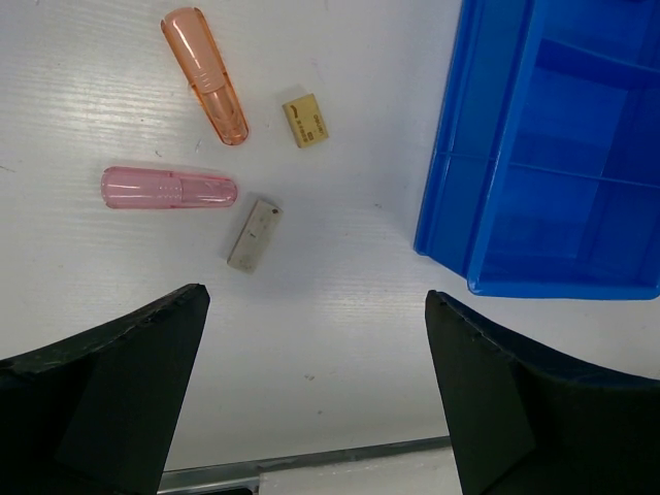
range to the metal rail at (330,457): 388mm
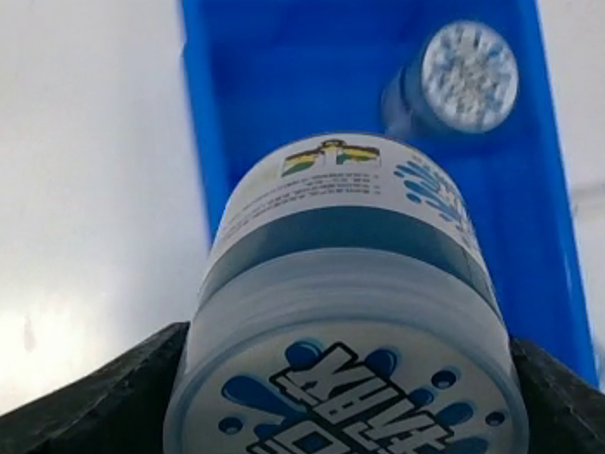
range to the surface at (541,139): 376mm
